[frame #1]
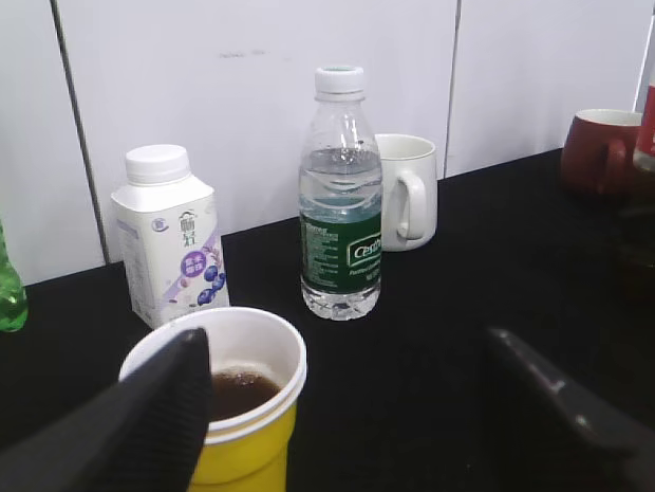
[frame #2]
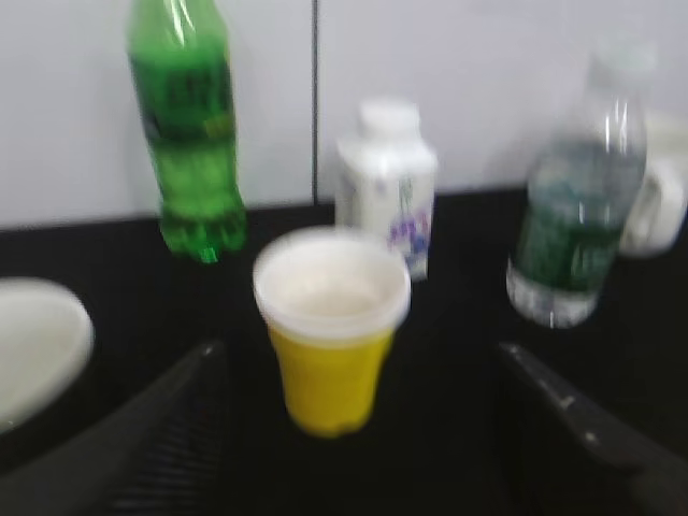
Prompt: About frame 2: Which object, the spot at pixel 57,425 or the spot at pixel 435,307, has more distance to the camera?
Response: the spot at pixel 435,307

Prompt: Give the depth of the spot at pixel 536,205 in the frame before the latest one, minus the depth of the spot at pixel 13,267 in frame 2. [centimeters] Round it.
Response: 18 cm

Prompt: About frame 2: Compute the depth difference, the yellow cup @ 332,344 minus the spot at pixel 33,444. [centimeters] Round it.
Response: 4 cm

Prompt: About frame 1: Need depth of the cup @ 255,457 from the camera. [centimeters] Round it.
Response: 19 cm

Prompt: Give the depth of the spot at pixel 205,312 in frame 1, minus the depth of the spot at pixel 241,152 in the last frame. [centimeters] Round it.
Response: -20 cm

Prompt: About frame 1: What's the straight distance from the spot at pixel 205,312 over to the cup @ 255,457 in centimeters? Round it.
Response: 7 cm

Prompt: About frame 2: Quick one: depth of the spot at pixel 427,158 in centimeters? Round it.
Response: 34 cm

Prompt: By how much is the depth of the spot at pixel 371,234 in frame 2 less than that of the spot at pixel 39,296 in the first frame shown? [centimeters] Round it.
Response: 6 cm

